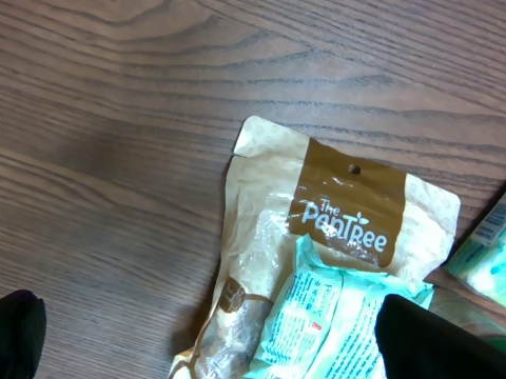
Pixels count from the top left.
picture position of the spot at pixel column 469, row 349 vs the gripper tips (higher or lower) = lower
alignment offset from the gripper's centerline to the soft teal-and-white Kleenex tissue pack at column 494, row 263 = 18.2 centimetres to the right / 6.2 centimetres down
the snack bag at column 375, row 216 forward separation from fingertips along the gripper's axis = 11.0 centimetres
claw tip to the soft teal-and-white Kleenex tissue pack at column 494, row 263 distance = 21.6 centimetres
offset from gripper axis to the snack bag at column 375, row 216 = 10.6 centimetres to the right / 3.4 centimetres down
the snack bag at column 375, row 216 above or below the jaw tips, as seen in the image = above
